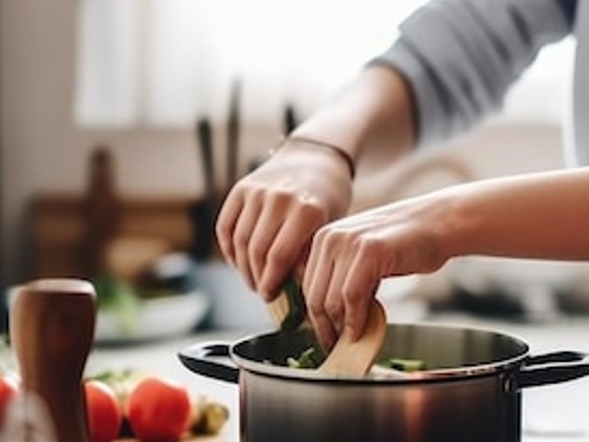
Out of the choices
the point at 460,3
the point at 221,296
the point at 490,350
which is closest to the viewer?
the point at 490,350

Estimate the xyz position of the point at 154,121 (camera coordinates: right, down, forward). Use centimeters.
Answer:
(-25, -18, 260)

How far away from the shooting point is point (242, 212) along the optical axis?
1.12m

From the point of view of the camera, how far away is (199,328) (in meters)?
2.35

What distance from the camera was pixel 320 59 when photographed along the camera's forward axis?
2.61m

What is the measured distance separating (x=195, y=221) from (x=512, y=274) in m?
0.57

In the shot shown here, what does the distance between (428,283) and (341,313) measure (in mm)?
1658

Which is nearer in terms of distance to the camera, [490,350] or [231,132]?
[490,350]

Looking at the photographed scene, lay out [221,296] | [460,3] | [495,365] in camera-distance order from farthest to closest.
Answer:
[221,296] → [460,3] → [495,365]

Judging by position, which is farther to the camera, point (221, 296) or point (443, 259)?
point (221, 296)

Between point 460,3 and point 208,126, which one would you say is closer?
point 460,3

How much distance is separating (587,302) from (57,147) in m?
1.02

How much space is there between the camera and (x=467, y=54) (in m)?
1.46

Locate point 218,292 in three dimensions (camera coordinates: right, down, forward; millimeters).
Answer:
(-124, 117, 2341)

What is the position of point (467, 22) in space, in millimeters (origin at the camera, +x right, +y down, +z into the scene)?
(179, -206, 1468)

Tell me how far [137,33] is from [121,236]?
1.22ft

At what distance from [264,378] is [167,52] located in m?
1.75

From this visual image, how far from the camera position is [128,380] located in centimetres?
147

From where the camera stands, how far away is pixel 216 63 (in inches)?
103

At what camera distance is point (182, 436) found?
48.3 inches

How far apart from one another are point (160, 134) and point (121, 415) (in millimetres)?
1431

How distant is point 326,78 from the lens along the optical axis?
2.61 m

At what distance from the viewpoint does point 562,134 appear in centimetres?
267
